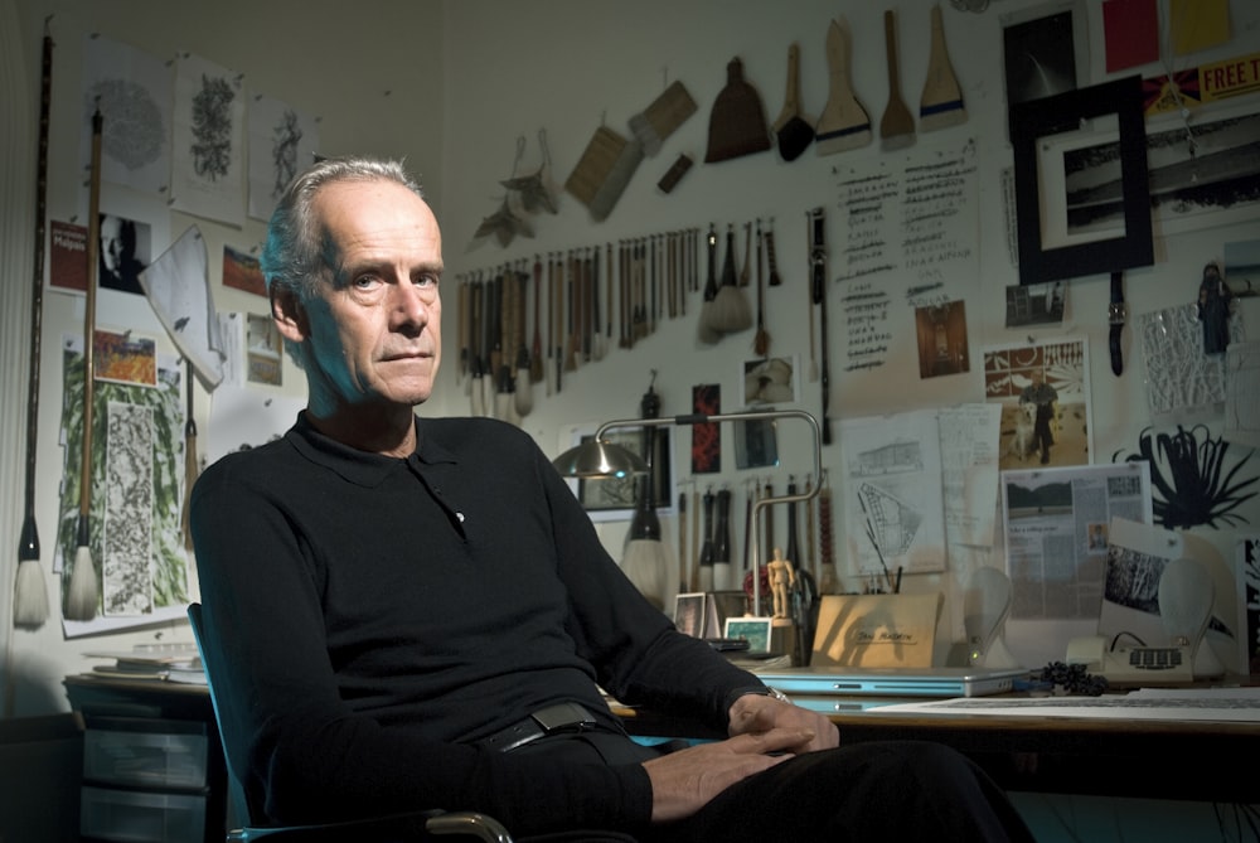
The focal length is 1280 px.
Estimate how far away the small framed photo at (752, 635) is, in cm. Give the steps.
Edge pixels: (723, 635), (772, 635)
Physical span parallel to the image plane ≈ 10.6 cm
Apparent span = 772 - 723 = 49 px
Depth = focal length * physical span / apparent span = 1280 * 10.6 / 49 = 276.9 cm
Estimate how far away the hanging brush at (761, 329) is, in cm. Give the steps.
Edge pixels: (761, 222), (760, 357)
Physical span parallel to the image plane ≈ 36.4 cm
Apparent span = sqrt((761 - 760)^2 + (357 - 222)^2) = 135 px
Depth = focal length * physical span / apparent span = 1280 * 36.4 / 135 = 345.1 cm
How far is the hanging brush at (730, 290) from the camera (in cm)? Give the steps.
Edge pixels: (726, 232), (749, 329)
Physical span parallel to the image plane ≈ 26.8 cm
Apparent span = sqrt((749 - 726)^2 + (329 - 232)^2) = 100 px
Depth = focal length * physical span / apparent span = 1280 * 26.8 / 100 = 343.0 cm
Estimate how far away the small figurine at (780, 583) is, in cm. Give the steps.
Edge pixels: (778, 549), (785, 618)
Physical span parallel to the image plane ≈ 15.8 cm
Apparent span = sqrt((785 - 778)^2 + (618 - 549)^2) = 69 px
Depth = focal length * physical span / apparent span = 1280 * 15.8 / 69 = 293.1 cm
